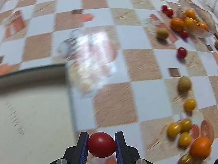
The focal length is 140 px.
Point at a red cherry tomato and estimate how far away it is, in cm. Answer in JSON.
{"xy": [101, 144], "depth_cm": 11.3}
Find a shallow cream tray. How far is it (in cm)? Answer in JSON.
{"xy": [14, 116], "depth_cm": 18.9}
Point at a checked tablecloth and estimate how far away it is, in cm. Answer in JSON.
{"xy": [46, 1], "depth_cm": 29.0}
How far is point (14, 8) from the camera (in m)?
0.275
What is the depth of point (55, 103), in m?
0.203
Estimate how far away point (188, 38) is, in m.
0.276
